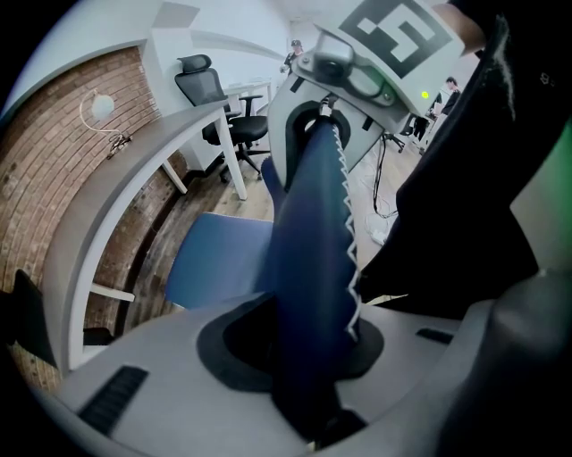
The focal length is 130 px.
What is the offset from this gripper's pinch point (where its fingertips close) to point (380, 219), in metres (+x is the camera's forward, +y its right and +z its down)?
(0.873, 0.777, -0.126)

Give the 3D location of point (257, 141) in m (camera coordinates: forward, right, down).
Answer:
(1.555, -0.359, -1.125)

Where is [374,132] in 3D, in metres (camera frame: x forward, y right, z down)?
(0.093, 0.080, -0.086)

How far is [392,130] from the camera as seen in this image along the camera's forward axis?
84mm

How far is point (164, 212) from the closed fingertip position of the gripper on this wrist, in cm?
141.9

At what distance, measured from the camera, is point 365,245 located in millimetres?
873

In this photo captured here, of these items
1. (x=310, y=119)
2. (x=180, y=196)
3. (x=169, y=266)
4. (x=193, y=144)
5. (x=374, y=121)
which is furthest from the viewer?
(x=180, y=196)

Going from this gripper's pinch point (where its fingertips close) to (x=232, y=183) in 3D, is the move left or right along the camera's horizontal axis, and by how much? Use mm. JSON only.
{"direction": "left", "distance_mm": 505}

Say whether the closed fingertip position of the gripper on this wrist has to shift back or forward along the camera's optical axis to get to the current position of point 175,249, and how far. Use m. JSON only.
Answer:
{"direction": "forward", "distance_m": 0.756}

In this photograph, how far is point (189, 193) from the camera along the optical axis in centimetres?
114.5

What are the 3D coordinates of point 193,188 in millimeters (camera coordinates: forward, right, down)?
(1171, -923, -393)

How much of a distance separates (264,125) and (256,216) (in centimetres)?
75.6

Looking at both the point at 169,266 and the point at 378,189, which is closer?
the point at 169,266

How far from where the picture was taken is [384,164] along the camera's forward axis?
1.39 metres

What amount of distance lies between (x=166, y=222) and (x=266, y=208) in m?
0.93

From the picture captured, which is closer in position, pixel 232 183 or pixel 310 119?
pixel 310 119

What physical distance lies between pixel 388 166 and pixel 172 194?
7.990 ft

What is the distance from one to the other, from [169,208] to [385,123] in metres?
1.50

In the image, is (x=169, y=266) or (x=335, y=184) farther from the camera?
(x=169, y=266)

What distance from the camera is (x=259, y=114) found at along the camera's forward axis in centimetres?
225.3

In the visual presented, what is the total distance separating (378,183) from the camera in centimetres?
119.7

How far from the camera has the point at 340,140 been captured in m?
0.11

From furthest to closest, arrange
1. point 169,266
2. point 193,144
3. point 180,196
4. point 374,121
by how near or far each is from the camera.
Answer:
point 180,196 → point 193,144 → point 169,266 → point 374,121

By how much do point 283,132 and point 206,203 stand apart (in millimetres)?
1186

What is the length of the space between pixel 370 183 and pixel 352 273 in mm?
1483

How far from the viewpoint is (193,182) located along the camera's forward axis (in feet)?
4.00

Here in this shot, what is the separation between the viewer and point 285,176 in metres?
0.14
